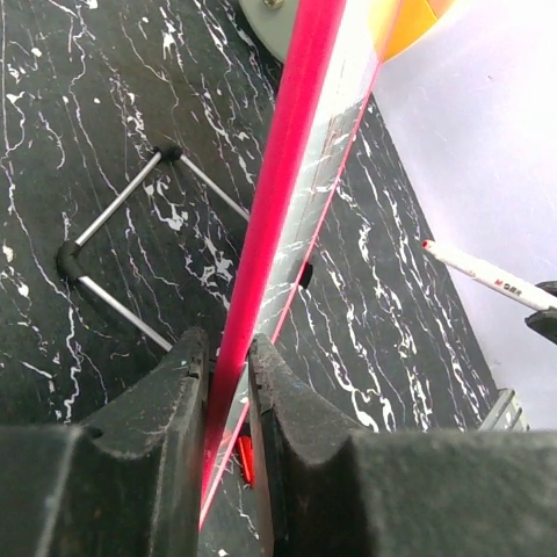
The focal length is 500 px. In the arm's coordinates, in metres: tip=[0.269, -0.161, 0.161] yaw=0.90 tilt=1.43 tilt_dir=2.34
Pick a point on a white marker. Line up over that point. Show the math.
White marker: at (484, 272)
Spot straight below the gripper: (11, 425)
Offset right in the picture ≈ 0.135 m
Offset up in the picture ≈ 0.064 m
Picture right, in the arm's axes = (cos(yaw), sin(yaw)) = (cos(0.90), sin(0.90)) = (0.622, 0.783)
Picture up, in the arm's axes = (-sin(yaw), cos(yaw)) = (-0.783, 0.622)
Move = offset right · picture right + offset up · picture up = 0.135 · (0.622, 0.783) + 0.064 · (-0.783, 0.622) = (0.034, 0.146) m
New position = tip + move = (0.269, -0.161) + (0.034, 0.146) = (0.303, -0.015) m
Distance to move = √(0.034² + 0.146²) = 0.150 m
Lined up before the move (within 0.02 m)? 0.150 ≥ 0.02, so no
